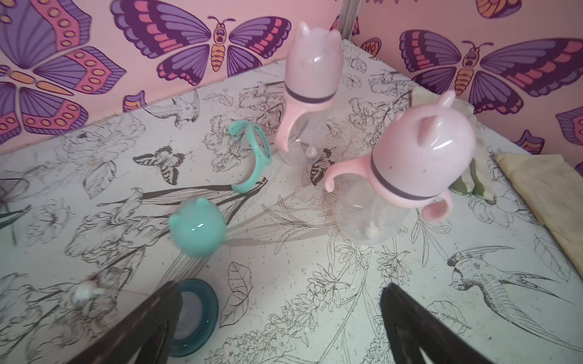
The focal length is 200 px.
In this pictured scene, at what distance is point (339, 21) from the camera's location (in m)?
0.622

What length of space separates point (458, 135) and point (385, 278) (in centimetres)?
19.2

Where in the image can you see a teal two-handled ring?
(263, 161)

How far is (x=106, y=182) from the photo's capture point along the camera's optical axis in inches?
12.66

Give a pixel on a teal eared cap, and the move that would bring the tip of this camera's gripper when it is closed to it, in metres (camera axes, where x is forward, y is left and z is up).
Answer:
(198,227), offset (0.148, 0.099, -0.004)

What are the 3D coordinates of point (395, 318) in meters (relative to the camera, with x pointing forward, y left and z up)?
(0.086, -0.048, -0.055)

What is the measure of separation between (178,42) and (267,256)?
428 mm

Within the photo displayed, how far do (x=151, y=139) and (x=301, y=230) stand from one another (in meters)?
0.309

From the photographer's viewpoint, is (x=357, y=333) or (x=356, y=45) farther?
(x=356, y=45)

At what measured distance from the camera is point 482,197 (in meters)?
0.332

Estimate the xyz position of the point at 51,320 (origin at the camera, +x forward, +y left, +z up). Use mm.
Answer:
(226, 255, -148)

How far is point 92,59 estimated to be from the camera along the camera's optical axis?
355 millimetres

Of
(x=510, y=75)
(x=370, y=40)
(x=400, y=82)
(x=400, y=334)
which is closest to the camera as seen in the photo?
(x=400, y=334)

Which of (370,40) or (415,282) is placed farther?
(370,40)

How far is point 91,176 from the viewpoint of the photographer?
326mm

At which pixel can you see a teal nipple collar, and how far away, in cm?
(195,315), 21.2 cm

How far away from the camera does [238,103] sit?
43.8 centimetres

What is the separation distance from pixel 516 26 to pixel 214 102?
57.7 centimetres

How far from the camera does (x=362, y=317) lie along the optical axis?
0.791 ft

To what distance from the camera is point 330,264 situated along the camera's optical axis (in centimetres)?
27.0
